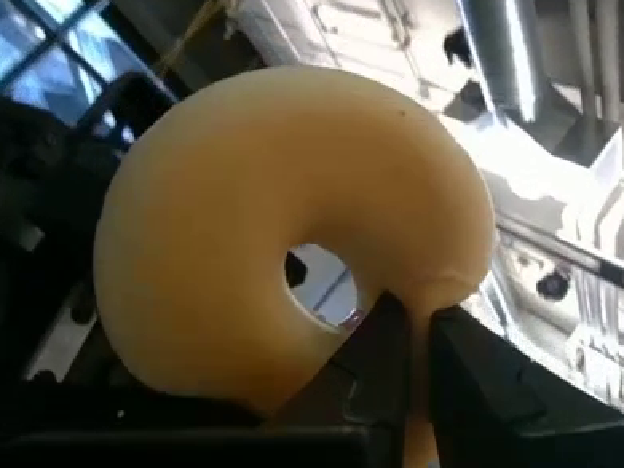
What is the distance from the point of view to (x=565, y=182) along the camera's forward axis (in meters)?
2.854

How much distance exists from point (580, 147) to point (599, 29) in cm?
63.3

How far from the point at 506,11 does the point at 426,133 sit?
7.924 ft

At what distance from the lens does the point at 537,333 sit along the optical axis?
449.1 cm

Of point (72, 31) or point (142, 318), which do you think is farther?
point (72, 31)

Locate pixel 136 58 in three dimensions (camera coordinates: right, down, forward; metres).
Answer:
(-1.428, -1.446, 4.449)

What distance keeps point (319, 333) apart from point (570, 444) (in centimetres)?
6.4

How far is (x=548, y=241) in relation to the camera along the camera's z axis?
3368 mm

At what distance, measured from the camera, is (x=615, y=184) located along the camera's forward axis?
2941mm

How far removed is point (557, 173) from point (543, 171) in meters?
0.088

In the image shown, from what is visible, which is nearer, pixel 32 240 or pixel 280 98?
pixel 280 98

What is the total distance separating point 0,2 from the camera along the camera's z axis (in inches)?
151.68

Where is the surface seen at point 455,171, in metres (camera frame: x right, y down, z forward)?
(0.028, -0.012, 0.097)

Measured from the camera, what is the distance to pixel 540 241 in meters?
3.391

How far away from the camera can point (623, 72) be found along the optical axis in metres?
2.497

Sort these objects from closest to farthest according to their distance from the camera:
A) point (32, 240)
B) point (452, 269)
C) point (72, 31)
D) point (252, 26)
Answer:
point (452, 269), point (32, 240), point (72, 31), point (252, 26)

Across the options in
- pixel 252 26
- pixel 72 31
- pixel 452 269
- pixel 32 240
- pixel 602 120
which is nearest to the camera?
pixel 452 269

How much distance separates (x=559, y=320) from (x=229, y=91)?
15.055 feet

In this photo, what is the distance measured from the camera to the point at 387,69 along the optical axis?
13.072 feet

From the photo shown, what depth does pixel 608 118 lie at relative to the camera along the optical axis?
9.151 feet

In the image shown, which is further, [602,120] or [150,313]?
[602,120]

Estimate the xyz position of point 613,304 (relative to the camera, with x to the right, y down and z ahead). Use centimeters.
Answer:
(213.1, 49.8, 342.2)

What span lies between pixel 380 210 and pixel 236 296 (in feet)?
0.103
